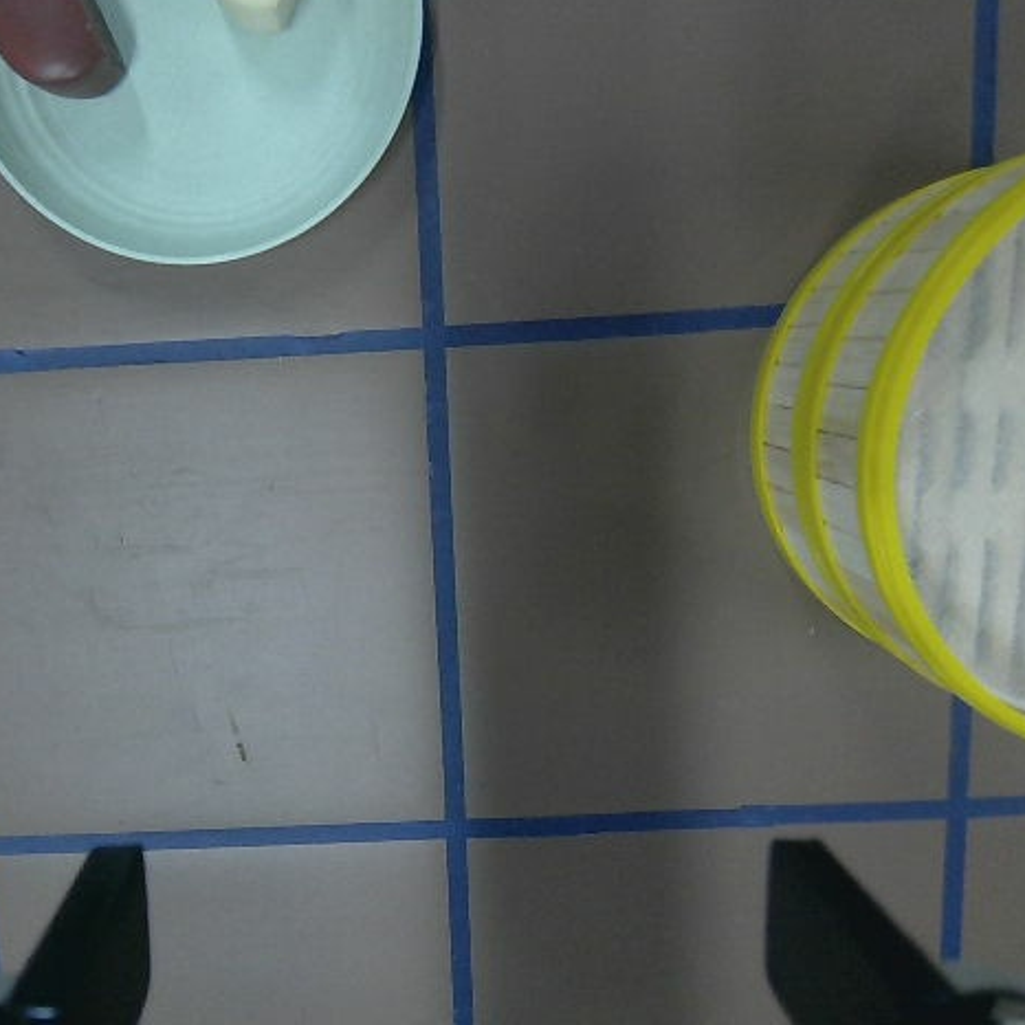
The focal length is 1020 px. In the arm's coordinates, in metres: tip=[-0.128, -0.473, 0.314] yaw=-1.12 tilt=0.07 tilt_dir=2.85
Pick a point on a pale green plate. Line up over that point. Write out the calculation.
Pale green plate: pixel (236, 135)
Spot straight below the gripper: (429, 517)
Error right in the image: about -0.085 m
Error up in the image: about 0.172 m
Image right, in the arm's axes = (cos(yaw), sin(yaw)) = (cos(-1.12), sin(-1.12)) = (0.436, -0.900)
Image up, in the arm's axes = (-sin(yaw), cos(yaw)) = (0.900, 0.436)
Move = error right * image right + error up * image up = -0.085 * (0.436, -0.900) + 0.172 * (0.900, 0.436) = (0.118, 0.151) m
New position = tip + move = (-0.128, -0.473) + (0.118, 0.151) = (-0.010, -0.322) m
Distance to move = sqrt(0.118^2 + 0.151^2) = 0.192 m
Lined up to begin with (within 0.02 m)? 0.192 >= 0.02, so no
